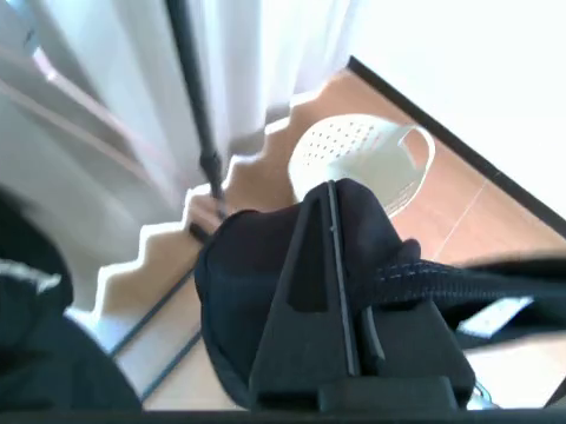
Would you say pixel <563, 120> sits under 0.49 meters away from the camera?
No
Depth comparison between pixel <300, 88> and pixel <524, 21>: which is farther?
pixel <300, 88>
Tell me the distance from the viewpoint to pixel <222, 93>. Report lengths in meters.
1.048
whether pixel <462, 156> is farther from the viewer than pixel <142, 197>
Yes
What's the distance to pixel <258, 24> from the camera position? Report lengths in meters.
0.855
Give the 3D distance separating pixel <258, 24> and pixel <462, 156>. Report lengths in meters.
1.067
